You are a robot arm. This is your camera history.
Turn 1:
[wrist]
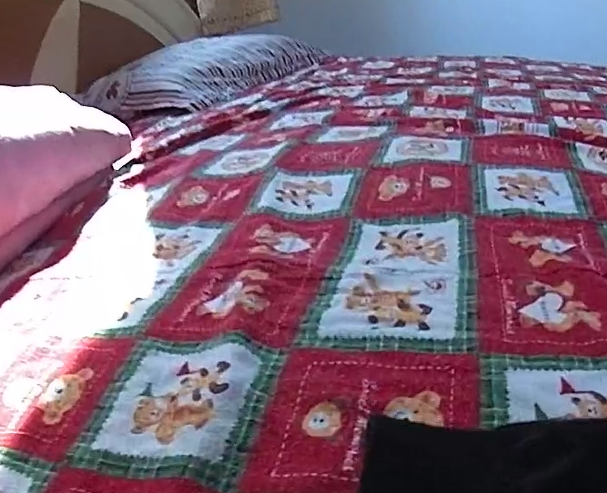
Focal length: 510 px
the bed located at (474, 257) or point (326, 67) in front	bed located at (474, 257)
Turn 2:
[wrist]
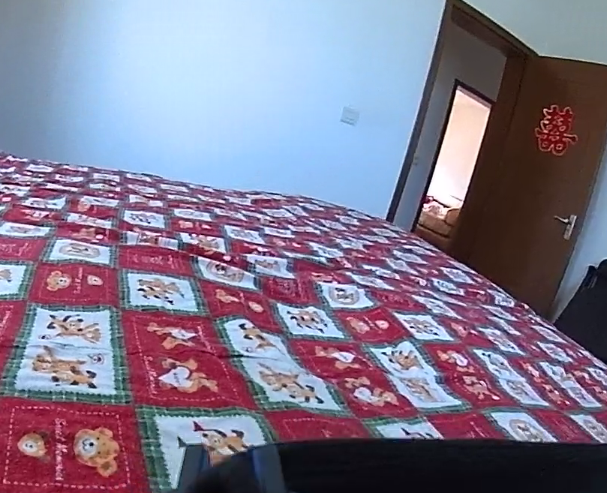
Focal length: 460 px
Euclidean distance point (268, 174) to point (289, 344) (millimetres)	2055
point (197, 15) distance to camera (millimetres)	2088
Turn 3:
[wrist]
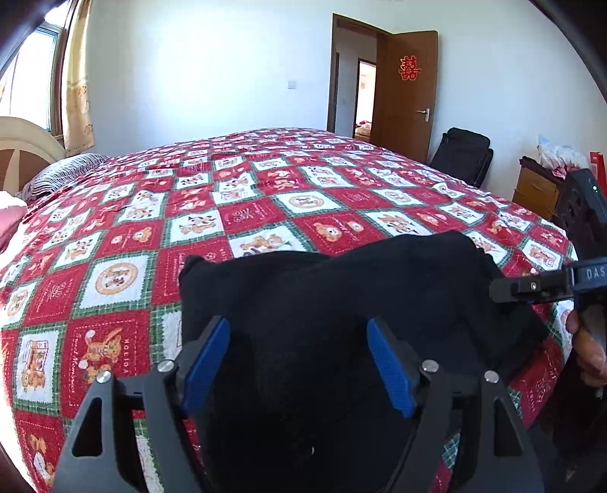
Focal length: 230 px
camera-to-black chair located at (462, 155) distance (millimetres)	1626
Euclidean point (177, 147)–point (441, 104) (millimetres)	2537
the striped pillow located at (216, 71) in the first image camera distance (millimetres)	1025
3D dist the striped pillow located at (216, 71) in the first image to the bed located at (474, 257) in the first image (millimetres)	854
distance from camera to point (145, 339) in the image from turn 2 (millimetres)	389
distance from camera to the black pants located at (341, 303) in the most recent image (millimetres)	126
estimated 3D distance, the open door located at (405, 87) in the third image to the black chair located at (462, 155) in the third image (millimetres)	1091
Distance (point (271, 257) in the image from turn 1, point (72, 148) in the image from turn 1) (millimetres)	331
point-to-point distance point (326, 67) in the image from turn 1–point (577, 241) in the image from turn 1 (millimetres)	1017
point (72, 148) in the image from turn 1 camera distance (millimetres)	537
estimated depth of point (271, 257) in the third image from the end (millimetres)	354
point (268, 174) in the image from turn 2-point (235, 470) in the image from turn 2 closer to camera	point (235, 470) in the image from turn 2
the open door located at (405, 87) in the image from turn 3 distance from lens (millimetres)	1922
